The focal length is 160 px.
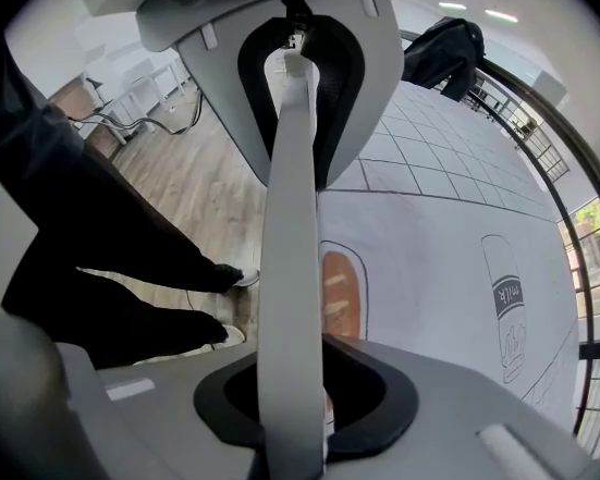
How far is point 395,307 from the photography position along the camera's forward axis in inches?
4.52

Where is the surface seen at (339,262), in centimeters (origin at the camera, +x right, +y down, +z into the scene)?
(3.2, 1.9, 13.2)

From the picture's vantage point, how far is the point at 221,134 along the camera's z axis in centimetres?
140.7

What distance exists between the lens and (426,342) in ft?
0.330

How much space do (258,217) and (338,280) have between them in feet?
3.113

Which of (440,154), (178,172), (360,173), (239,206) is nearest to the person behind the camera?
(360,173)

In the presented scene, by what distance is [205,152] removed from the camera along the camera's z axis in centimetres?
129.5

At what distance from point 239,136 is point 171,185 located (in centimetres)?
154.9

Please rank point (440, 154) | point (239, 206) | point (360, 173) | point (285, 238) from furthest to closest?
point (239, 206) > point (440, 154) > point (360, 173) > point (285, 238)

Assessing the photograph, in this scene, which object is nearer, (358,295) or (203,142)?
(358,295)

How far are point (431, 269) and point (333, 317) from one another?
4.08 inches

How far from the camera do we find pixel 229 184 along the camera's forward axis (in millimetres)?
1125

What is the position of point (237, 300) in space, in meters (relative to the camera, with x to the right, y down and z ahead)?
(-0.340, 0.327, 0.832)

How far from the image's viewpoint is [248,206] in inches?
41.15

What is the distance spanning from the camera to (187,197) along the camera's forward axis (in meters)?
1.095

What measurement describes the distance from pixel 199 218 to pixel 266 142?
1.148 metres

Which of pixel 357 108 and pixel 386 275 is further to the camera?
pixel 386 275

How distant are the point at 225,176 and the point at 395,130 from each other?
3.984ft

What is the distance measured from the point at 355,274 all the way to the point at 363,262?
0.50 inches

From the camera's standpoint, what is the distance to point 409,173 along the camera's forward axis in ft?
0.572

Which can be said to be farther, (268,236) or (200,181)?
(200,181)

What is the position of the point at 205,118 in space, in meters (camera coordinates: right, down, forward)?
(-1.131, -1.463, 1.595)

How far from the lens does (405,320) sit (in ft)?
0.361
